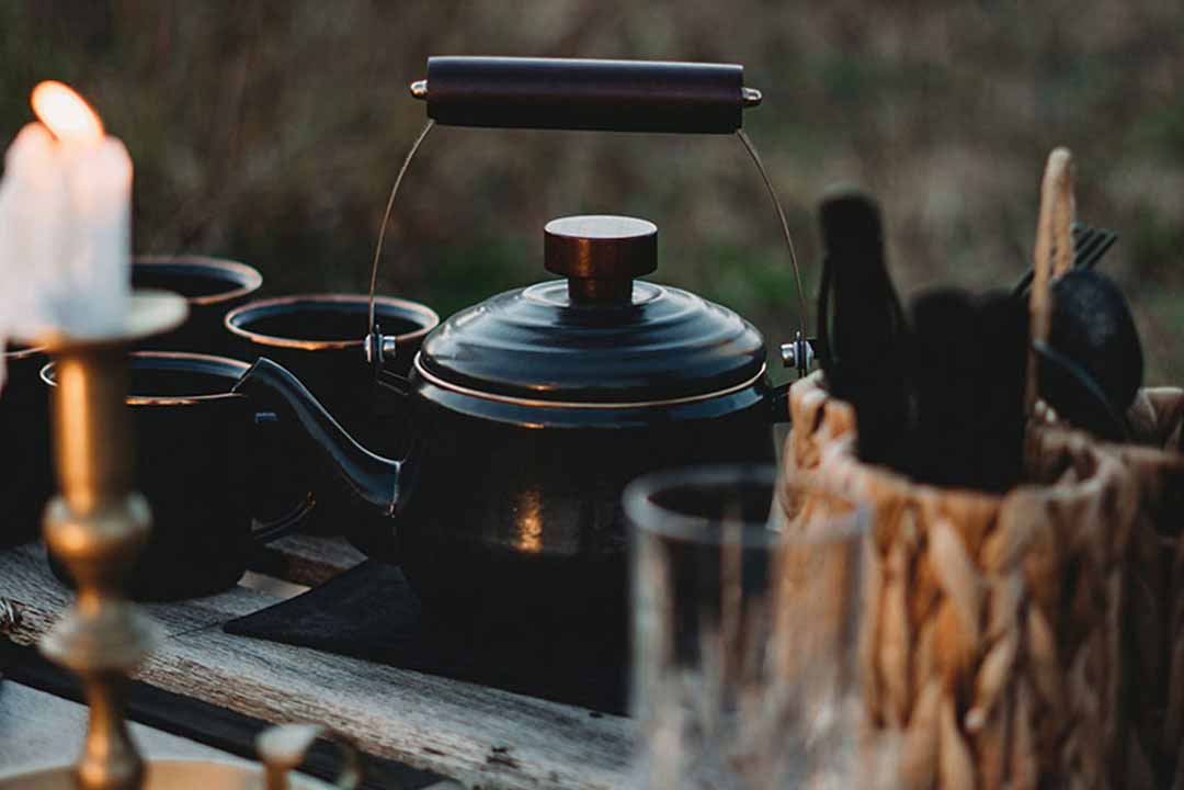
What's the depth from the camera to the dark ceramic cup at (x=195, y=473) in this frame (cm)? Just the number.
100.4
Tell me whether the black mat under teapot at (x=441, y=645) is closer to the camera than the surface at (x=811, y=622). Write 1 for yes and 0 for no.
0
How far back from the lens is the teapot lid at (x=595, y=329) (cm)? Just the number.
94.2
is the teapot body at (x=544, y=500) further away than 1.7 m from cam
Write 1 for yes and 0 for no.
0
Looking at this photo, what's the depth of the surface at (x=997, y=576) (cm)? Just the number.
75.1
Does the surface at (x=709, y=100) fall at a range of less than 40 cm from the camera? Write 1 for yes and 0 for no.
0
